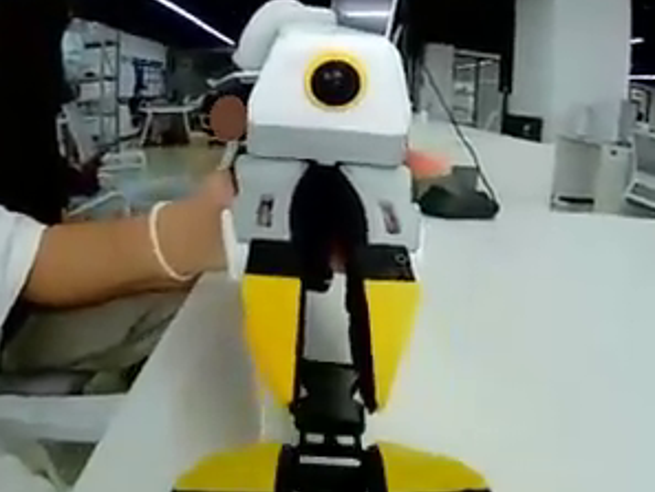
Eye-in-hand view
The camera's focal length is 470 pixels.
Query: If I'm looking through this camera, how far away is the buckle seen at (329, 411)?
Result: 13.0 cm.
Query: The spot at pixel (525, 345) is further than the spot at pixel (290, 391) by how much?
Result: 11.5 cm.
Query: Along the viewing direction, how far away is the spot at pixel (274, 477)?
Result: 9.3 cm.
Query: Give the depth of the spot at pixel (455, 87) relative to the camera.
Result: 529.5 cm.
